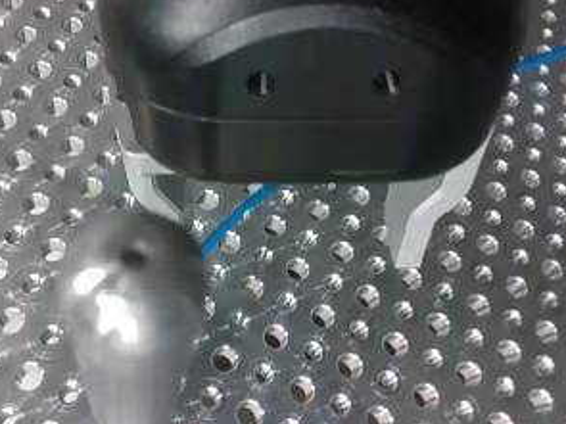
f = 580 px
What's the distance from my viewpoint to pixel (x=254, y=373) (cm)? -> roughly 19.8 cm
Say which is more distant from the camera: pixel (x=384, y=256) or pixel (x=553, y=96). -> pixel (x=553, y=96)
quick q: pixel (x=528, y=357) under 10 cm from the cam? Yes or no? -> no
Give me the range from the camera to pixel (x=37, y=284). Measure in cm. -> roughly 19.5 cm
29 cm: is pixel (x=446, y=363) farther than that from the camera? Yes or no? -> no
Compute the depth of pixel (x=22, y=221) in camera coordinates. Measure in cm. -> roughly 20.5 cm
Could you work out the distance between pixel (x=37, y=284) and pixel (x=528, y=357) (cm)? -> roughly 18.2 cm
